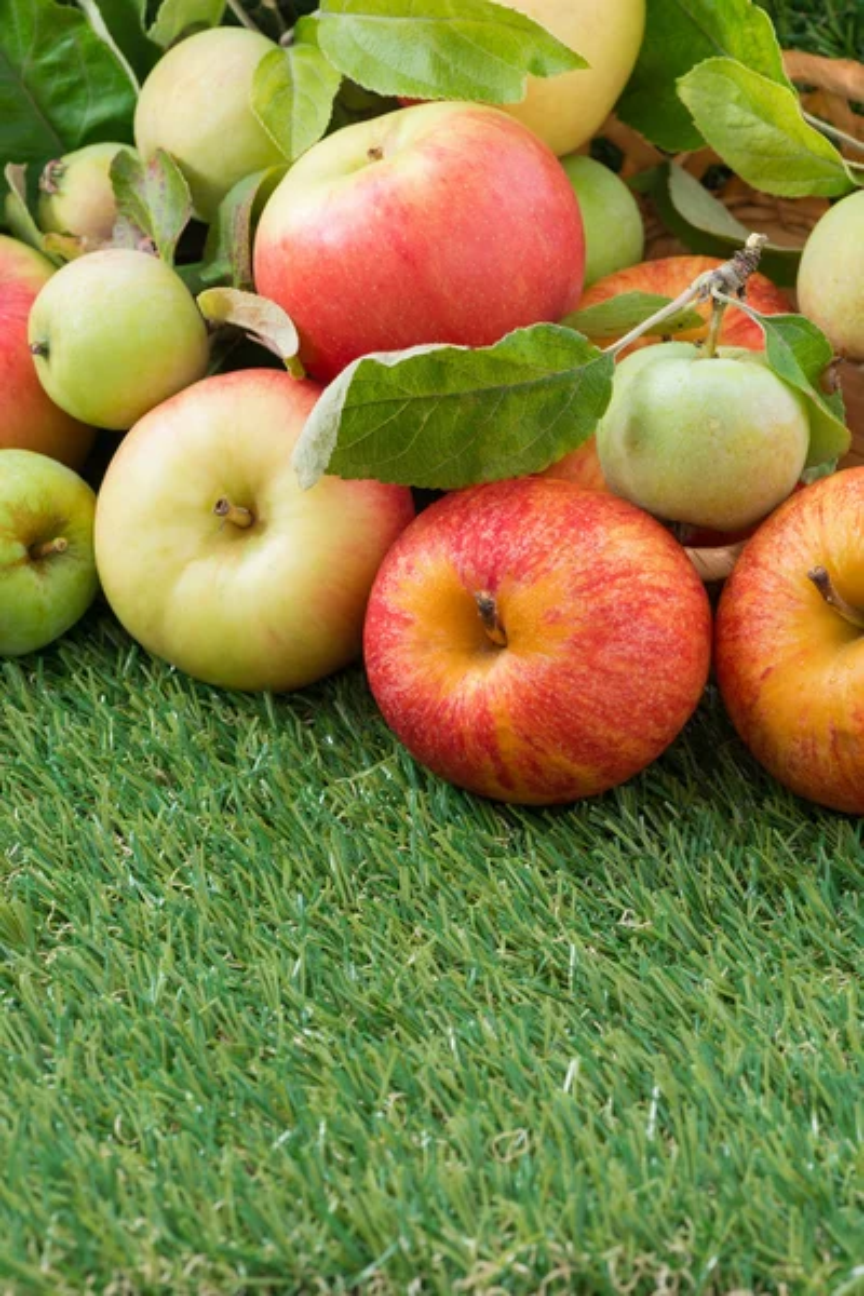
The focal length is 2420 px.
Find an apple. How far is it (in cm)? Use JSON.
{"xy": [536, 638], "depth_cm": 50.9}
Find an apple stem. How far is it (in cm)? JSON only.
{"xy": [703, 290], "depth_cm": 52.6}
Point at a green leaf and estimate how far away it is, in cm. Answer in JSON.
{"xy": [459, 411], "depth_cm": 52.2}
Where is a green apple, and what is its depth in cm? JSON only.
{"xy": [703, 435], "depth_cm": 51.4}
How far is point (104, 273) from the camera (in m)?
0.582
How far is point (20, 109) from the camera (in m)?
0.665
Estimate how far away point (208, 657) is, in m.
0.566
